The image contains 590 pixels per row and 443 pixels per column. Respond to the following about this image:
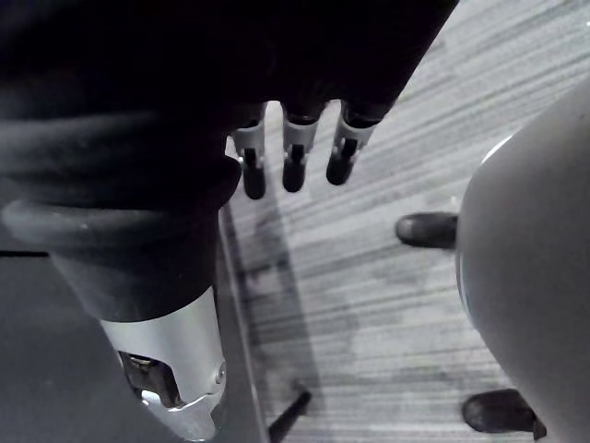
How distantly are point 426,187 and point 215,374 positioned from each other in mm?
575

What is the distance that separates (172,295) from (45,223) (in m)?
0.03

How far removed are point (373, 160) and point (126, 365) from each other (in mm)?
620

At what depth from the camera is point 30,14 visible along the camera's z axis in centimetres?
3.2

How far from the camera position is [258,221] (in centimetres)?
76.3

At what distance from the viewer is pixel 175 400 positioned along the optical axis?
0.259 ft

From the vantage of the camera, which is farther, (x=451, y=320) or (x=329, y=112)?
(x=329, y=112)

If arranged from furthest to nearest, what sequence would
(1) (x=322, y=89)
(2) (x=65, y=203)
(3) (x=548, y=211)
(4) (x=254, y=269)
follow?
(4) (x=254, y=269) → (3) (x=548, y=211) → (1) (x=322, y=89) → (2) (x=65, y=203)

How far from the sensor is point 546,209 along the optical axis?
0.437 ft

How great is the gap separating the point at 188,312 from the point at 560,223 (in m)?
0.16

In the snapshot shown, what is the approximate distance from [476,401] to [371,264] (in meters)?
0.30

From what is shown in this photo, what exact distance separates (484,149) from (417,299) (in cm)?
30.8

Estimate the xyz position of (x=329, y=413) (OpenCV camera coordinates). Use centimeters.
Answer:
(9.2, 41.3, 63.7)

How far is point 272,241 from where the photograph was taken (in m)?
0.74

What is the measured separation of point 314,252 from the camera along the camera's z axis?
675mm

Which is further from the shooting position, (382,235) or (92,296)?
(382,235)

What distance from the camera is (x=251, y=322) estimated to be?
2.485 feet

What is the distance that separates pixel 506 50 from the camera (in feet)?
1.65

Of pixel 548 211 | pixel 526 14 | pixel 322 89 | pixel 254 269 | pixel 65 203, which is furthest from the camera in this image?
pixel 254 269

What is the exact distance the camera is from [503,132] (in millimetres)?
500

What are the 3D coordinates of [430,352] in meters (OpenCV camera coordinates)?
(0.277, 0.233, 0.544)

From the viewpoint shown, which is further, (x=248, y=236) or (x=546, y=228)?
(x=248, y=236)

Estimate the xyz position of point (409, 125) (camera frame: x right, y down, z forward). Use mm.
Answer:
(251, -222, 580)
